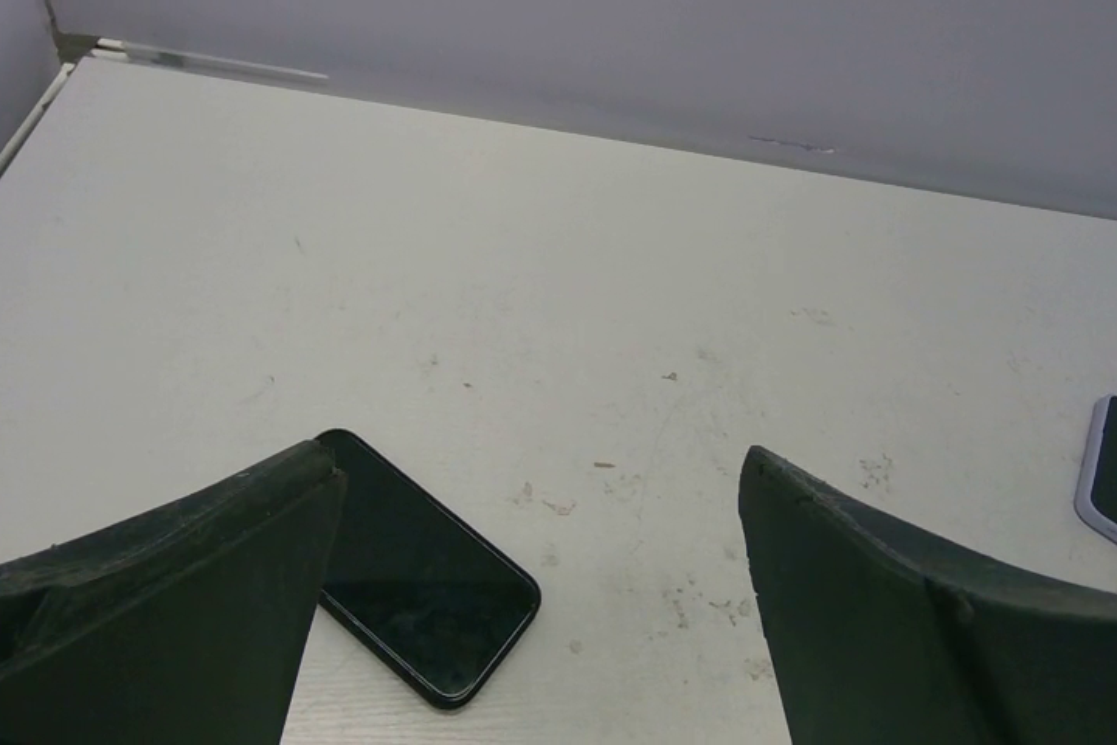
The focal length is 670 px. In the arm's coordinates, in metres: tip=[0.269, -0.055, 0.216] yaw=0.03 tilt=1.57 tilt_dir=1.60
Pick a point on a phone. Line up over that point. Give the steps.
Phone: pixel (435, 598)
Going straight down, the gripper lands at: (446, 691)
Error right in the image ≈ -0.010 m
Error up in the image ≈ 0.041 m
Image right, in the arm's axes = (cos(yaw), sin(yaw)) = (cos(0.03), sin(0.03)) = (1.000, 0.030)
Image up, in the arm's axes = (-sin(yaw), cos(yaw)) = (-0.030, 1.000)
Move = error right × image right + error up × image up = -0.010 × (1.000, 0.030) + 0.041 × (-0.030, 1.000) = (-0.011, 0.041) m
New position = tip + move = (0.269, -0.055) + (-0.011, 0.041) = (0.258, -0.014) m
Distance to move = √((-0.011)² + 0.041²) = 0.042 m
Lined up before the move (within 0.02 m)? 0.042 ≥ 0.02, so no
